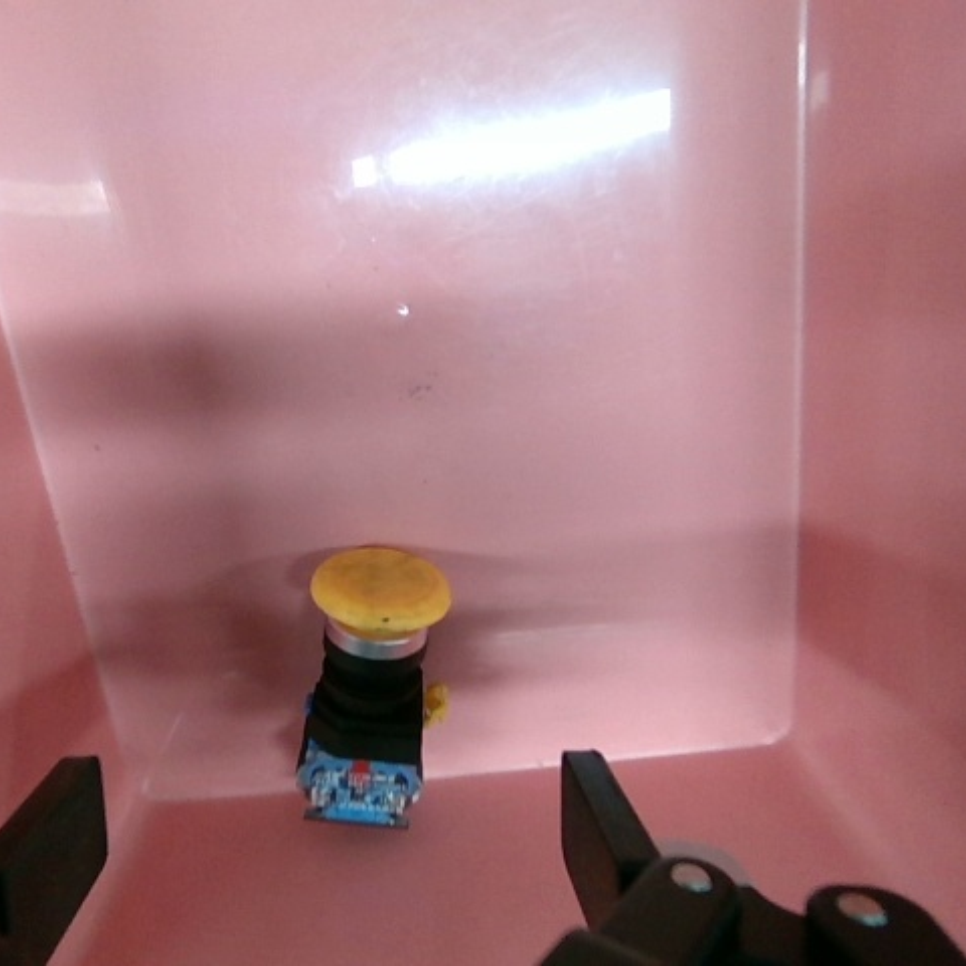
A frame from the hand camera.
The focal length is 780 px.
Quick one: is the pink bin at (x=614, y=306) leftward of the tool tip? no
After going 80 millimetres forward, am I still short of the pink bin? no
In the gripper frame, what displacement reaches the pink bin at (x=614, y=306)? right by 73 millimetres, then up by 102 millimetres, then forward by 55 millimetres
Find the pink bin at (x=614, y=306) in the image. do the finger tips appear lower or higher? lower
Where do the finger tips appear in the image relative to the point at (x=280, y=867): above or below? above
